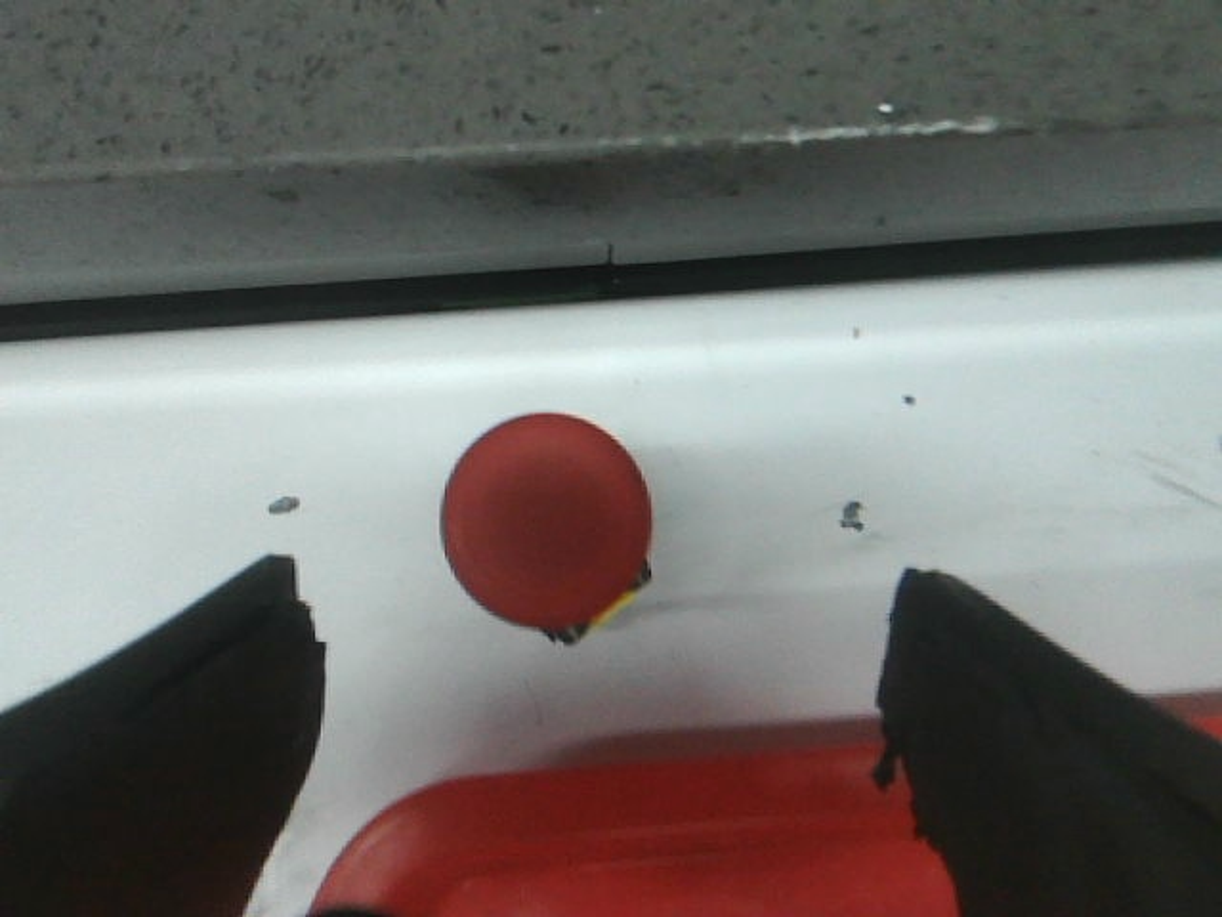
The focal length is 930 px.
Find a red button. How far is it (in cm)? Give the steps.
Pixel: (545, 507)
Endpoints: (472, 446), (622, 596)
Apparent span = √((622 − 472)² + (596 − 446)²) = 212 px
Actual span ≈ 3.9 cm
Depth = focal length × actual span ÷ apparent span = 930 × 3.9 ÷ 212 = 17.1 cm
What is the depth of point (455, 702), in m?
0.227
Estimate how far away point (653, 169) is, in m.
0.174
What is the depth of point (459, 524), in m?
0.172
